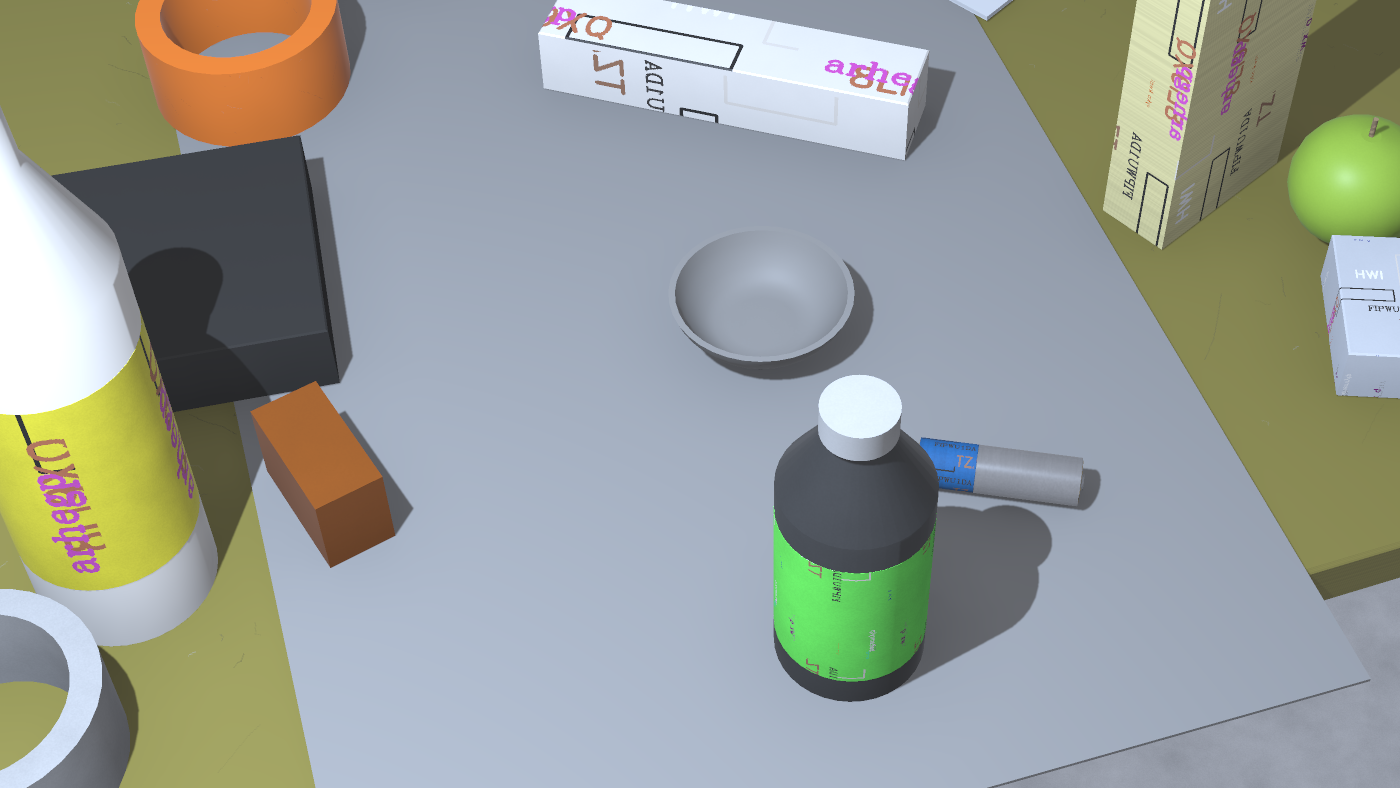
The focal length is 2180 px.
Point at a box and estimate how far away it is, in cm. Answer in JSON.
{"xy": [738, 71], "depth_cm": 107.1}
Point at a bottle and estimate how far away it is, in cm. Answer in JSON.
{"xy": [853, 546], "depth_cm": 79.9}
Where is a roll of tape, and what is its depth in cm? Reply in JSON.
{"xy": [246, 84], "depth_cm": 106.9}
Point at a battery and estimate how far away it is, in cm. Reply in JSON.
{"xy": [1006, 471], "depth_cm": 92.8}
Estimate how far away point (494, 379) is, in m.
0.994
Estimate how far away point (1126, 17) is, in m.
1.150
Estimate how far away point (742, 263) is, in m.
1.022
